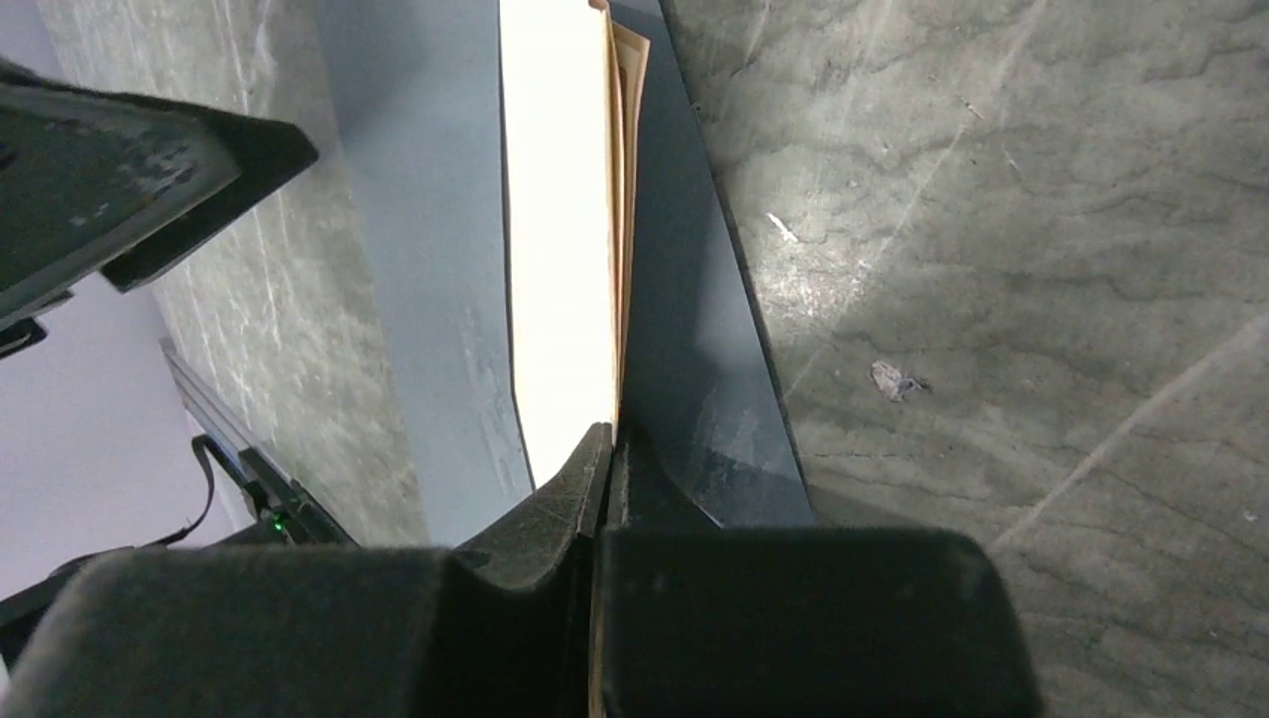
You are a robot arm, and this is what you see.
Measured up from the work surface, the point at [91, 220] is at 7.3 cm.
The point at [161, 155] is 5.8 cm above the work surface.
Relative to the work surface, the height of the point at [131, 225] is 6.7 cm.
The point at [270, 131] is 1.7 cm above the work surface.
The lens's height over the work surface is 9.2 cm.
